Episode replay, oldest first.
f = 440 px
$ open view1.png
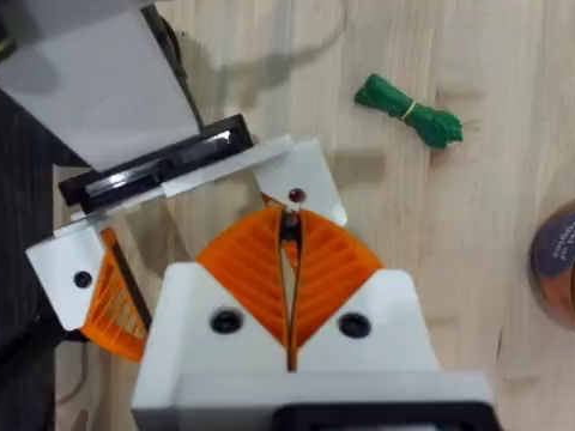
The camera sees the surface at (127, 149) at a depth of 21.0 centimeters.
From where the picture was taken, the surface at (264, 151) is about 22.8 centimeters away.
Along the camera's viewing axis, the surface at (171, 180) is 22.7 centimeters out.
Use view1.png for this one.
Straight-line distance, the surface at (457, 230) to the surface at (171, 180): 31.1 centimeters.
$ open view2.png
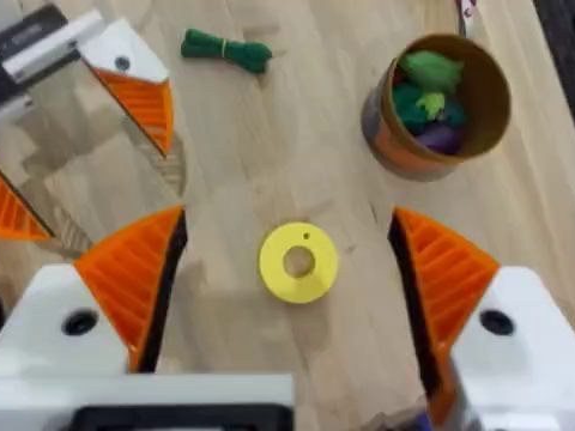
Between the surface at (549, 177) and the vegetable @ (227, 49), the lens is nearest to the vegetable @ (227, 49).
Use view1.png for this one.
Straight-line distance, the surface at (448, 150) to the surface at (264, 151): 26.1 centimeters.
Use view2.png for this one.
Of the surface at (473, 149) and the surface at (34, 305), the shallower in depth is the surface at (34, 305).
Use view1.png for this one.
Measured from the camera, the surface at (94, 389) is 44.5 centimeters away.
